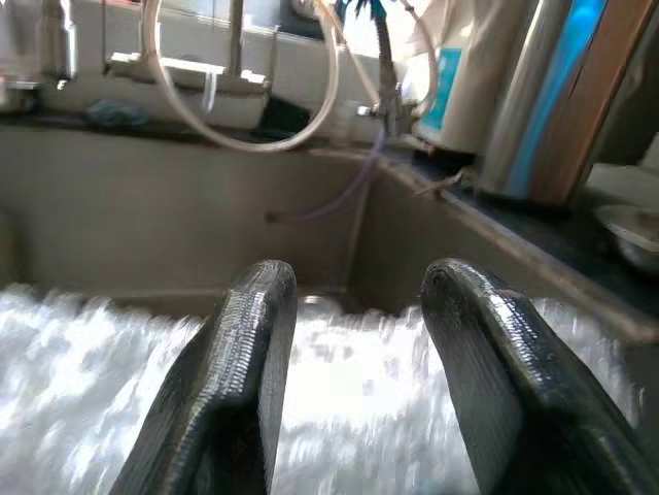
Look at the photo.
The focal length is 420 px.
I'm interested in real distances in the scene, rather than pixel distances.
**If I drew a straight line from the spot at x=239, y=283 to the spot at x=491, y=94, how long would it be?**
Somewhere around 50.6cm.

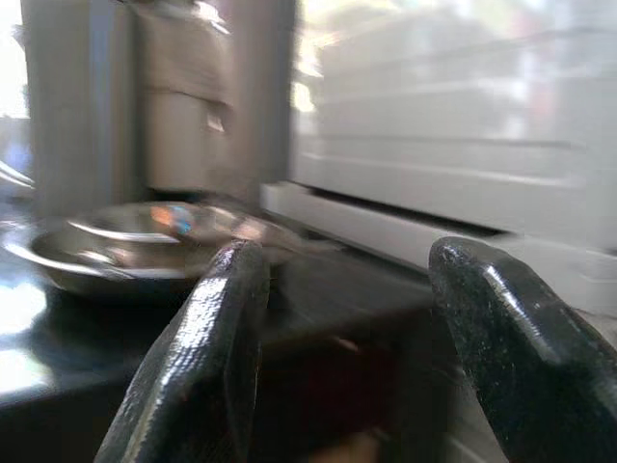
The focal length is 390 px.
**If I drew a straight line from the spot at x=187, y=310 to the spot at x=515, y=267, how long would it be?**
Somewhere around 6.1cm.

